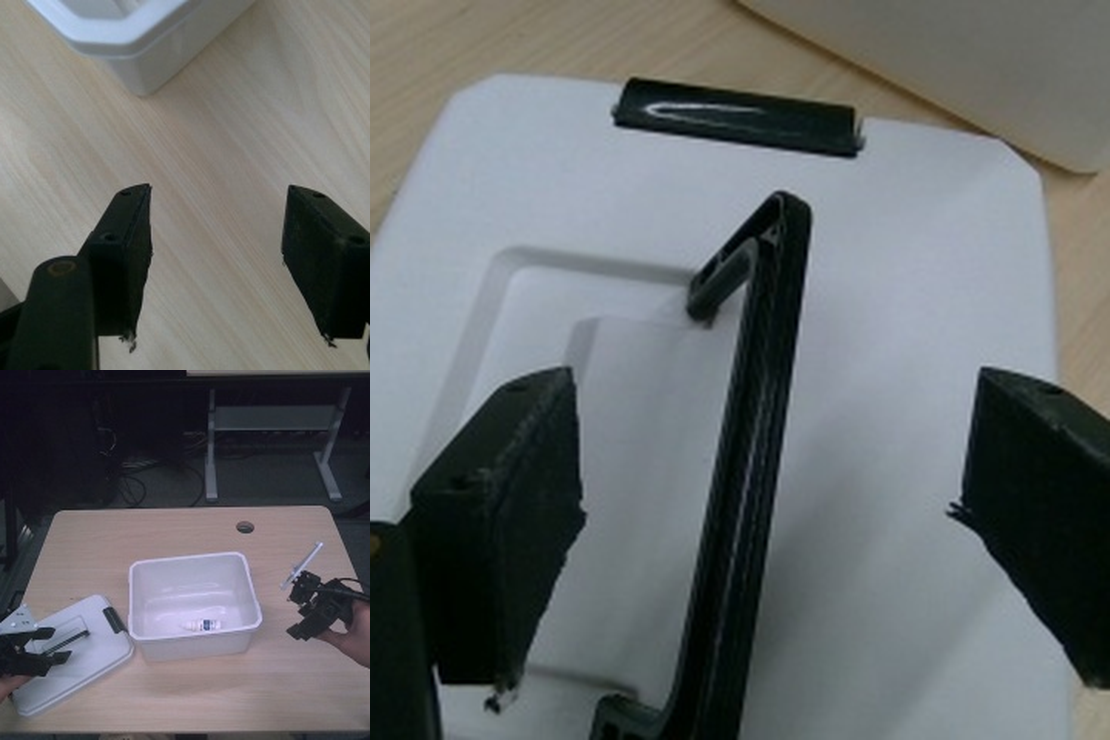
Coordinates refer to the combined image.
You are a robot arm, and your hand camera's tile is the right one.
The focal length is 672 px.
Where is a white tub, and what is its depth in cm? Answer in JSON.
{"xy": [1016, 60], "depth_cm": 19.0}
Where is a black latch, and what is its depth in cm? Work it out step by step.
Position in the image: (735, 118)
Endpoints: (619, 101), (858, 133)
Size in pixels = √((858 - 619)² + (133 - 101)²) = 241 px
Real size ≈ 6.7 cm
Distance from the camera = focal length · real size / size in pixels = 672 · 6.7 / 241 = 18.7 cm
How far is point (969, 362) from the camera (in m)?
0.159
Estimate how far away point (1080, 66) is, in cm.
18.0
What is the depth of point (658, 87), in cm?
18.9
